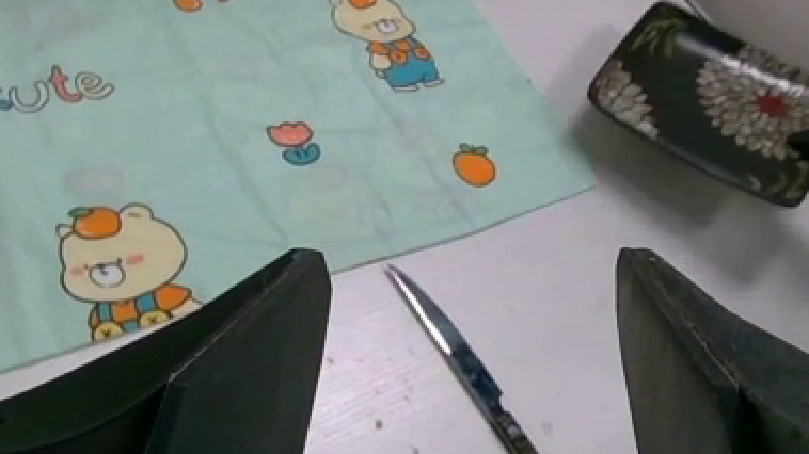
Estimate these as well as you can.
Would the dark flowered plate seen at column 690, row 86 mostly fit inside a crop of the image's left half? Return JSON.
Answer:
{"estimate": "no"}
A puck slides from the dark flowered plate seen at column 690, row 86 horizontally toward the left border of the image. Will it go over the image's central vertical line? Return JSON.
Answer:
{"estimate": "yes"}
